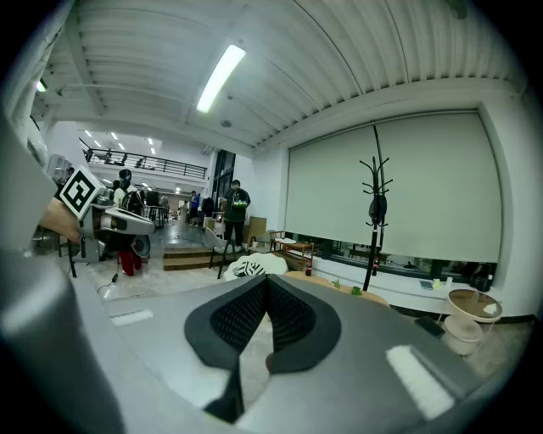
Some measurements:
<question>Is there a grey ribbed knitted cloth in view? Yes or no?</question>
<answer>no</answer>
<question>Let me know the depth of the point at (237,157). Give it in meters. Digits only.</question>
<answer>4.18</answer>
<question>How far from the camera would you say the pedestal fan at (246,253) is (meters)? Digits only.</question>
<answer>can't see any pedestal fan</answer>
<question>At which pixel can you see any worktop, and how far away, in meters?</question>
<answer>(365,292), 0.82 metres</answer>
